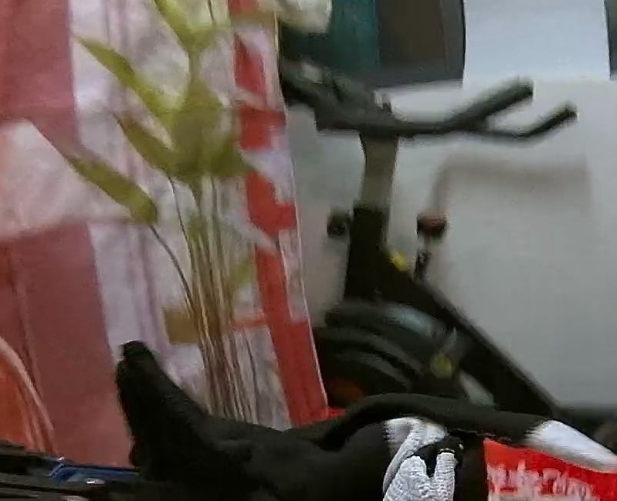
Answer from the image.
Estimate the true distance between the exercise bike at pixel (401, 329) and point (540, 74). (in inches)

about 26.4 inches

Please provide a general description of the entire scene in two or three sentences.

The slightly blurred photograph shows an indoor space with a leafy green plant in front of a red, pink and white curtain on the left, and a black exercise bike near a pale wall on the right. Along the bottom are a long black form, some white textured material and a red item bearing white lettering.

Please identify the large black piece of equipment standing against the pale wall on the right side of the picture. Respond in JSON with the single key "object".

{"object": "exercise bike"}

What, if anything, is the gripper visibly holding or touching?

Nothing that can be clearly seen.

